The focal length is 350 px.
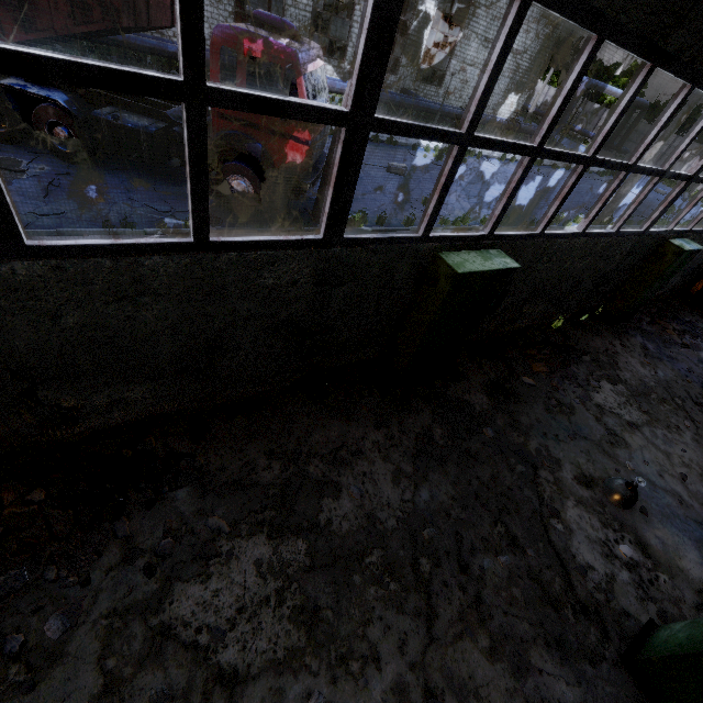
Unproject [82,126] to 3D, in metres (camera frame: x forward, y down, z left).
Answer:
(8.25, -5.27, 6.30)

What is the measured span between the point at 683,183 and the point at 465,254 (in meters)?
5.84

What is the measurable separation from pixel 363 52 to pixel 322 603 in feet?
17.0

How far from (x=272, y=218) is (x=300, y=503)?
7143mm

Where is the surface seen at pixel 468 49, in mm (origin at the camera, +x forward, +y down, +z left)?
(27000, -23161, -8986)

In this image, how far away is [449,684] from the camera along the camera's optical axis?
141 inches

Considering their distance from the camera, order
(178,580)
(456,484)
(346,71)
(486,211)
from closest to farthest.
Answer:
1. (178,580)
2. (456,484)
3. (486,211)
4. (346,71)

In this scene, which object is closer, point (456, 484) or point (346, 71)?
point (456, 484)

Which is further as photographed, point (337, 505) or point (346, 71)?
point (346, 71)

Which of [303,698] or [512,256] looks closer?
[303,698]

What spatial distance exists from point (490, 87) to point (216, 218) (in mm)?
6879

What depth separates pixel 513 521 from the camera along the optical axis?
199 inches

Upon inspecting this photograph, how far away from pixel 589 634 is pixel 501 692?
146cm

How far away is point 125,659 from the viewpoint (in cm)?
314

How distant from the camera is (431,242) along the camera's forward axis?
4695 millimetres

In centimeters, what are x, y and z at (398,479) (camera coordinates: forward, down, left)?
(505, 184, -67)

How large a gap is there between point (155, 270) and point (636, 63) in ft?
197

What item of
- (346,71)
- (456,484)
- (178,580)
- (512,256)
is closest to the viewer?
(178,580)

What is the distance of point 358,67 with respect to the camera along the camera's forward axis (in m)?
2.79

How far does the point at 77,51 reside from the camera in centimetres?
1476

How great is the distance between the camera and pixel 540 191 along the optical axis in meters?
19.9

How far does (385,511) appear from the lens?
15.4ft

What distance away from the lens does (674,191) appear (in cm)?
722
